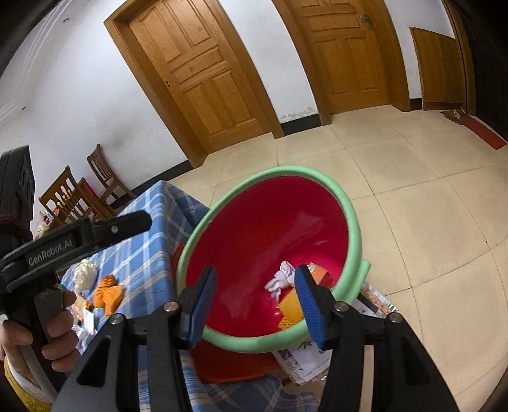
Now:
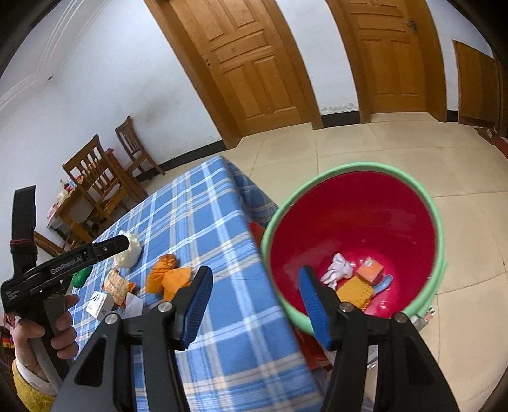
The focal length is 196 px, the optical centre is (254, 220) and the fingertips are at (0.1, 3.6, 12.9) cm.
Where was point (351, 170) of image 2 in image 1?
[269, 178]
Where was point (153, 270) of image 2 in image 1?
[98, 288]
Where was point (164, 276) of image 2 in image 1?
[103, 293]
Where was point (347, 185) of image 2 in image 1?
[268, 192]
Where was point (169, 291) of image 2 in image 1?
[108, 304]
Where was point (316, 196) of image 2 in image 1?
[237, 209]
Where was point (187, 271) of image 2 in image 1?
[119, 287]
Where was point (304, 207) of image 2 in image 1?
[225, 221]
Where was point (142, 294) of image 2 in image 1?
[95, 310]
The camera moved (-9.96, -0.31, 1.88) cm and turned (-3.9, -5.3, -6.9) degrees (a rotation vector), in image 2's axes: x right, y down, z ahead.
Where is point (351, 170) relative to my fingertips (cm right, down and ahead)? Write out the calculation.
Match in image 1: (269, 178)
Lens distortion: too large to triangulate
Estimated depth ≈ 26.9 cm
Right of the camera ≈ 15.1 cm
Down from the camera ≈ -7.6 cm
From the fingertips = (right, down, depth) - fingertips = (15.1, -7.6, 26.9) - (0.1, 3.6, 12.9) = (15.0, -11.2, 14.0) cm
Would closing now pinch that exact spot? no
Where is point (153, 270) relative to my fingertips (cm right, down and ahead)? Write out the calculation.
Match in image 1: (98, 288)
Lens distortion: too large to triangulate
Estimated depth ≈ 22.3 cm
Right of the camera ≈ -13.0 cm
Down from the camera ≈ 6.5 cm
From the fingertips = (right, down, depth) - fingertips = (-13.0, 6.5, 22.3) - (0.1, 3.6, 12.9) = (-13.1, 2.9, 9.4) cm
Would closing now pinch that exact spot? no
